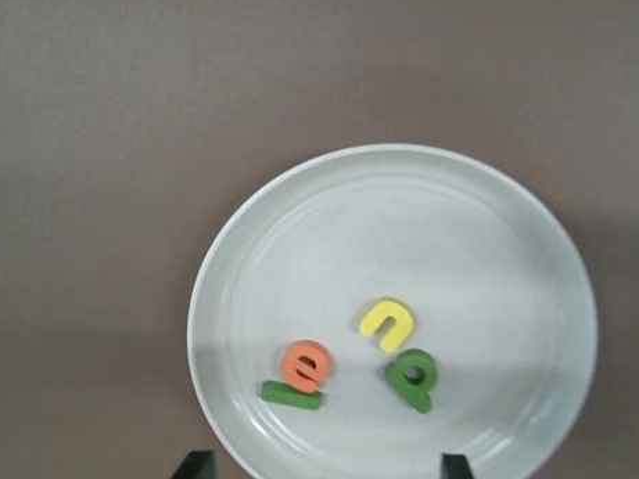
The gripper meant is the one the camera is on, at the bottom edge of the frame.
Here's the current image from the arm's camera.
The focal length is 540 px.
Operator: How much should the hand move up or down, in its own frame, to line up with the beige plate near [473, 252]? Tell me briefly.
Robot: 0.063 meters up relative to the gripper axis.
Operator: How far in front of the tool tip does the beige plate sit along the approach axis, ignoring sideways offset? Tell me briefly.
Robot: Around 0.110 meters forward.
